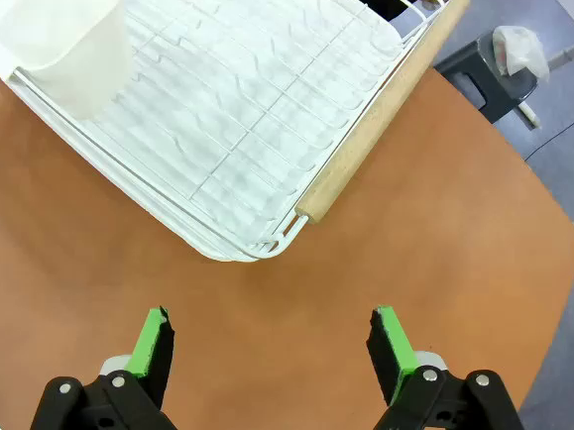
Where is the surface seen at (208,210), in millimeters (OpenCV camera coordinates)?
(-66, -4, 296)

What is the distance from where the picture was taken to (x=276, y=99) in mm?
314

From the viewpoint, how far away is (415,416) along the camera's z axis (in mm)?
75

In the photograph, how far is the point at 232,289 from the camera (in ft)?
0.96

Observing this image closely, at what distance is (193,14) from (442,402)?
37.5cm

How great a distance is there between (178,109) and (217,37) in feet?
0.28

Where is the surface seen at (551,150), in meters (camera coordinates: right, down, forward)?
(1.241, -0.311, 1.342)

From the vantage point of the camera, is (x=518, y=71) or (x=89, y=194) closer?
(x=89, y=194)

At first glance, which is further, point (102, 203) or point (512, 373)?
point (512, 373)

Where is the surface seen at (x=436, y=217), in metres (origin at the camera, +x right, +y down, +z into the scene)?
(0.149, 0.002, 0.337)

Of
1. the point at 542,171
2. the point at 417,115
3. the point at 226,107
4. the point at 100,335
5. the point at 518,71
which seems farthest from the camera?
the point at 542,171

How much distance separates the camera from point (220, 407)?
0.908ft

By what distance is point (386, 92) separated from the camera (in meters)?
0.19

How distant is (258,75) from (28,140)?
0.755 ft

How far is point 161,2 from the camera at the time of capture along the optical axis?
314mm

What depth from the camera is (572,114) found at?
1.46m

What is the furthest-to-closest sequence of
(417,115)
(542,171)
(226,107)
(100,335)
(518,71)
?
(542,171), (518,71), (417,115), (226,107), (100,335)

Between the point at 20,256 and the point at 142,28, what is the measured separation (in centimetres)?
24.8

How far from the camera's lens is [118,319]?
271 millimetres

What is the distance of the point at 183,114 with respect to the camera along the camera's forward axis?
0.30 m

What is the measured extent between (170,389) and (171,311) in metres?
0.07

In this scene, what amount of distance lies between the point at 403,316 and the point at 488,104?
1119 millimetres

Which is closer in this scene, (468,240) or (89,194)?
(89,194)
